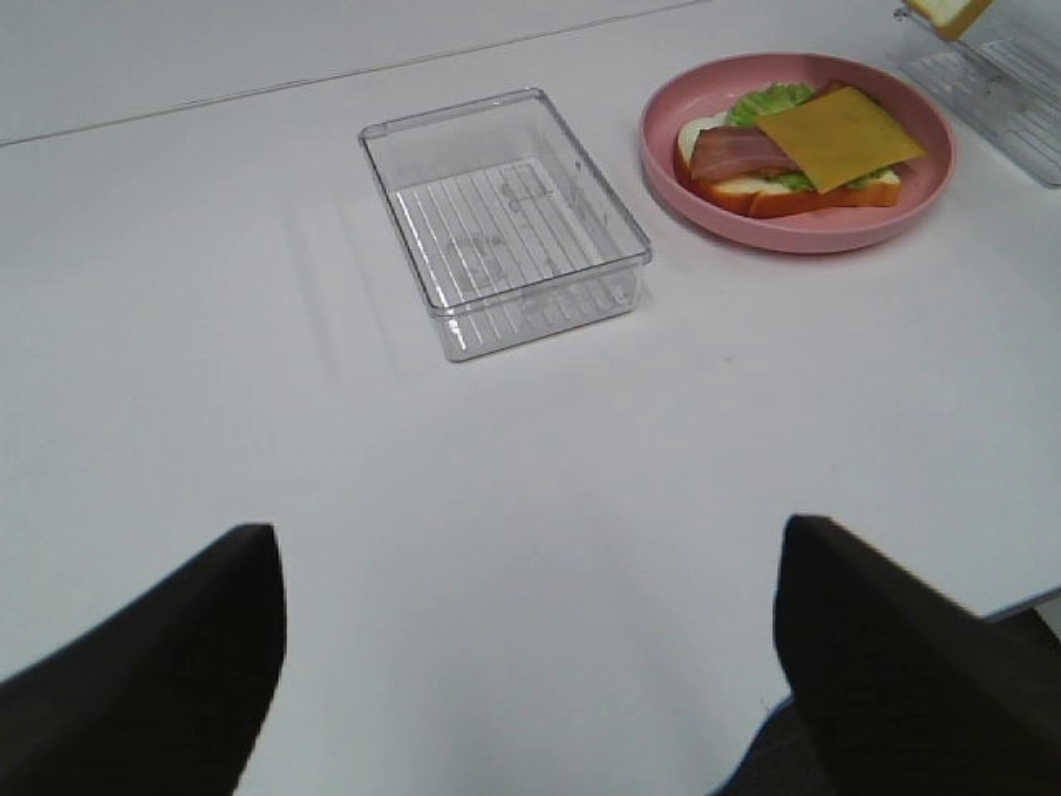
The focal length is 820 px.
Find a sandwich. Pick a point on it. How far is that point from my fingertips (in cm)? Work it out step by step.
Where the fingertips would meet: pixel (527, 576), depth ≈ 12.1 cm
Sandwich: pixel (793, 148), depth ≈ 54.5 cm
Ahead = object depth - fingertip depth = 54.5 - 12.1 = 42.4 cm
Right of the fingertips ≈ 17.6 cm
Down from the fingertips ≈ -17.3 cm
Straight-line distance = √(ahead² + right² + down²) = √(42.4² + 17.6² + (-17.3)²) = 49.1 cm
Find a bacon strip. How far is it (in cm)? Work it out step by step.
Location: (726, 150)
Opposite edges: (691, 157), (777, 145)
Span in pixels = √((777 - 691)² + (157 - 145)²) = 87 px
Physical span ≈ 5.7 cm
Depth = focal length × physical span / span in pixels = 820 × 5.7 / 87 = 53.7 cm
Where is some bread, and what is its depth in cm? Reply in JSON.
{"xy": [756, 198], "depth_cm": 53.2}
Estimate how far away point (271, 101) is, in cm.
66.6
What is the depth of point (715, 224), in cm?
52.8
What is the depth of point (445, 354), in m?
0.477
